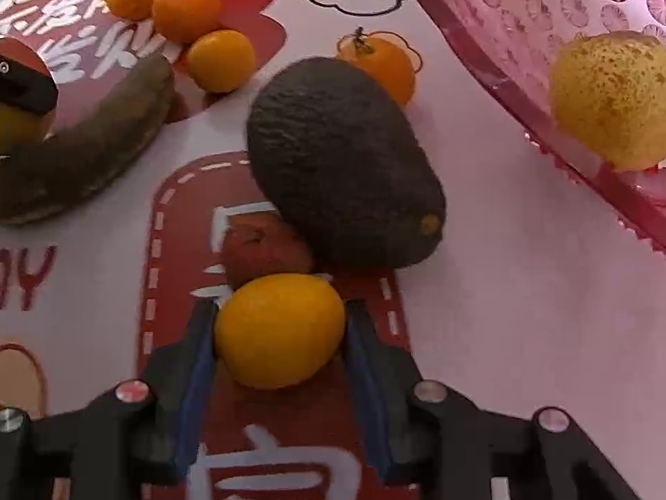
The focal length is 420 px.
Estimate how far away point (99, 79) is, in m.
0.249
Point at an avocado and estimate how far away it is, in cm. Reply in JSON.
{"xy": [337, 156], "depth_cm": 12.5}
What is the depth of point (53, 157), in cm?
17.1
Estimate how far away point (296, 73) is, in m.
0.141
